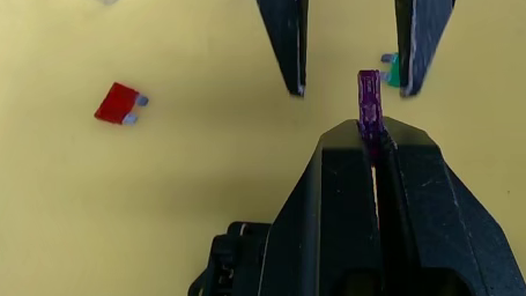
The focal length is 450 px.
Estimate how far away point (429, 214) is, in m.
0.064
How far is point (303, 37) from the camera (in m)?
0.097
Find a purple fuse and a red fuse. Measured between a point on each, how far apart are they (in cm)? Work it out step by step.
Purple fuse: pixel (367, 95), depth ~ 8.7 cm
Red fuse: pixel (121, 103), depth ~ 21.0 cm
Gap in the image plane ~ 10.3 cm
Depth gap = 21.0 - 8.7 = 12.3 cm
Total distance = sqrt(gap in the image plane**2 + depth gap**2) = sqrt(10.3**2 + 12.3**2) = 16.0 cm
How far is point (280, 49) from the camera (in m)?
0.096
